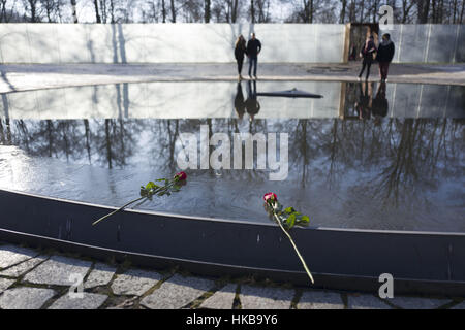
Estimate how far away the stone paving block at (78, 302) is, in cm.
254.5
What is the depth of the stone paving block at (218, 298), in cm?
256.1
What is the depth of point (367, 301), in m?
2.521
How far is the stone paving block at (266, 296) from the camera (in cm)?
257.6
